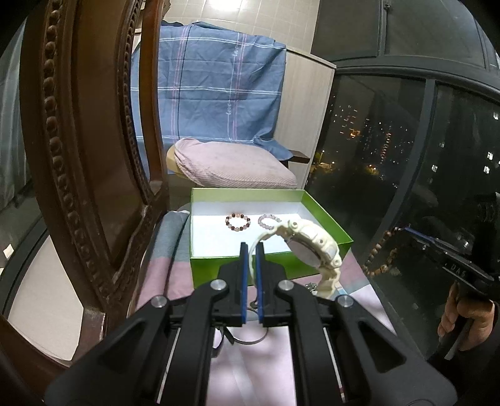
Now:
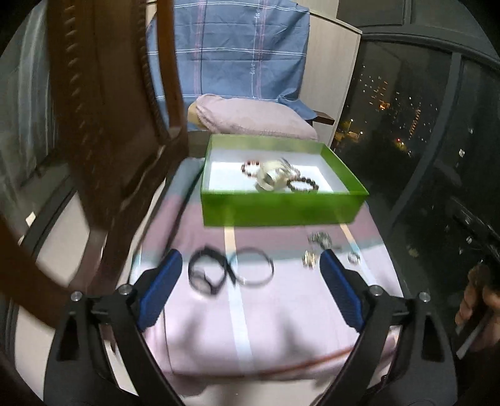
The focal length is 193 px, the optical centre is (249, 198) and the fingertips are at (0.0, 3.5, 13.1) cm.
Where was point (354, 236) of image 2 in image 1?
[341, 282]
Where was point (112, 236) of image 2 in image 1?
[109, 314]
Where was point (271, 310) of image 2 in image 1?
[271, 364]
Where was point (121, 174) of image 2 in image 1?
[108, 241]
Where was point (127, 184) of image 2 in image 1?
[115, 252]
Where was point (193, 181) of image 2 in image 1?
[177, 238]
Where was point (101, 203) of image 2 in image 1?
[94, 279]
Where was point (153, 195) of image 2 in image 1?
[141, 260]
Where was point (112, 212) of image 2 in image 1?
[105, 288]
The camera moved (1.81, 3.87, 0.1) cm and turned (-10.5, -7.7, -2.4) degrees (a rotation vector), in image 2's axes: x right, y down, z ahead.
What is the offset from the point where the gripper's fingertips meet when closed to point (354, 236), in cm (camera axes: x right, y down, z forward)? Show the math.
Match in image 1: (341, 282)
Lens distortion: too large to triangulate
Estimated depth ~ 30.8 cm
Right of the camera ~ 19.0 cm
Down from the camera ~ 6.9 cm
Offset = (right, down, depth) - fingertips = (19.0, 6.9, 30.8) - (0.0, 3.5, 13.1) = (19.0, 3.4, 17.7) cm
If I closed now, would that point be between the fingertips? no
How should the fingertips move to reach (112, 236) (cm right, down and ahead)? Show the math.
Match in image 1: (109, 314)
Lens distortion: too large to triangulate
Estimated depth ~ 14.8 cm
Right of the camera ~ -13.1 cm
Down from the camera ~ 3.7 cm
Offset = (right, down, depth) - fingertips = (-13.1, 3.7, 14.8) - (0.0, 3.5, 13.1) = (-13.1, 0.2, 1.7) cm
If I closed now, would that point be between the fingertips? no
